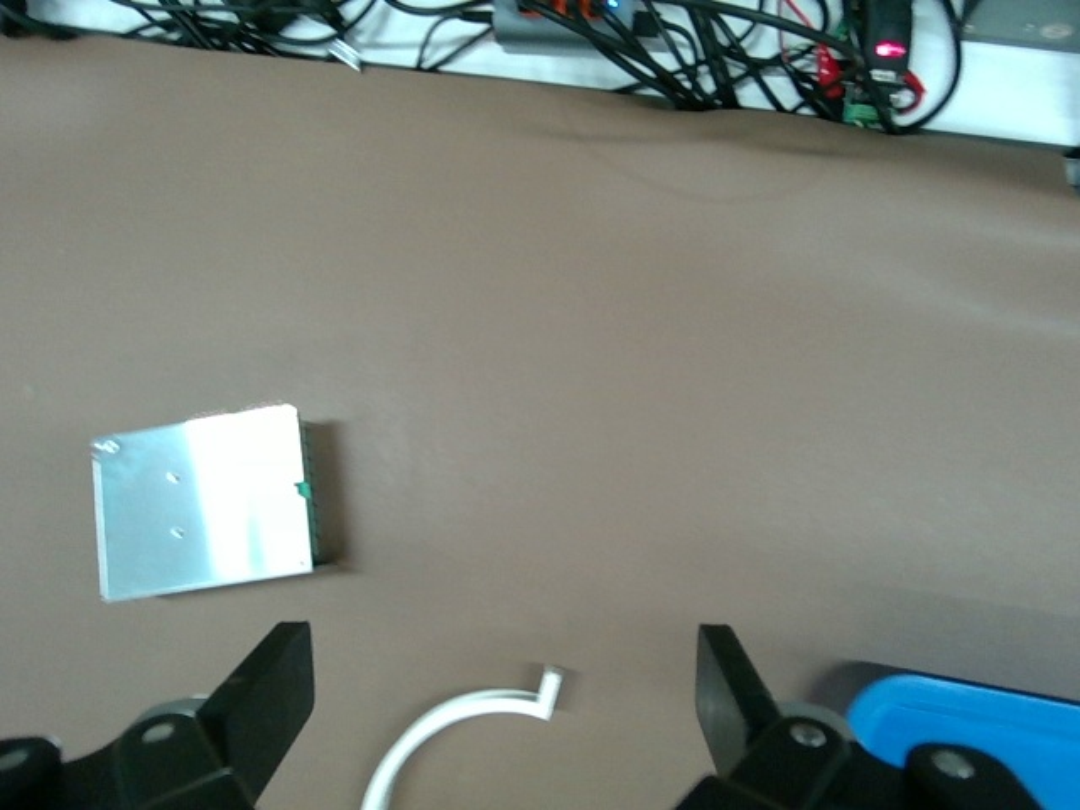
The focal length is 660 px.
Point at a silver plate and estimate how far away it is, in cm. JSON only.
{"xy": [205, 498], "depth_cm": 38.6}
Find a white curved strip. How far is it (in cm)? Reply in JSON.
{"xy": [490, 701], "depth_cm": 37.3}
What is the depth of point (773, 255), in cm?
41.7
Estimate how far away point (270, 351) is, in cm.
43.6
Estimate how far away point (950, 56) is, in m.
0.424
